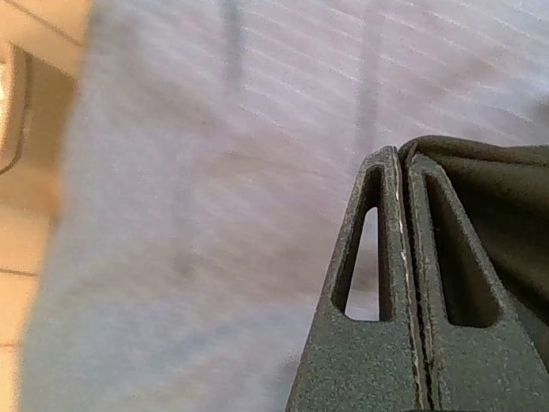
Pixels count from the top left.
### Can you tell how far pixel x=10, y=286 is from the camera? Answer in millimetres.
Looks like 1044 millimetres.

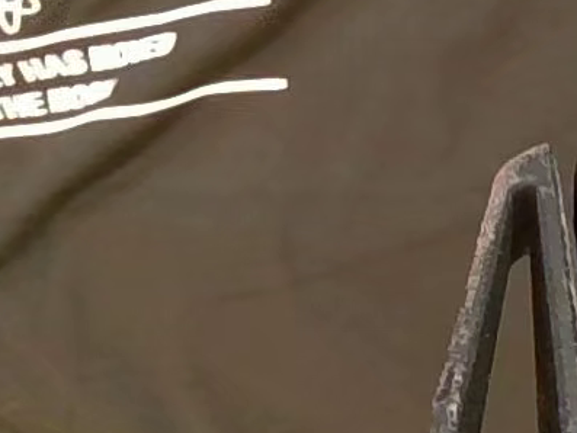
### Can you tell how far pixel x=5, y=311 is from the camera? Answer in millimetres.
Looks like 316 millimetres.

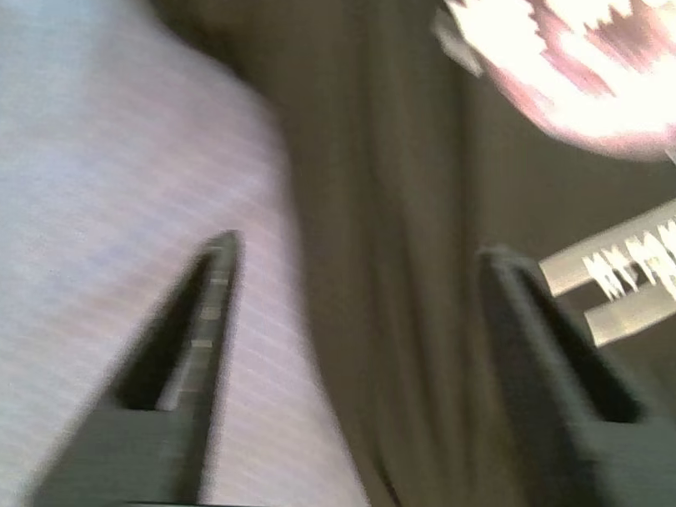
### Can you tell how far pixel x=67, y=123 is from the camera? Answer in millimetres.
Looks like 200 millimetres.

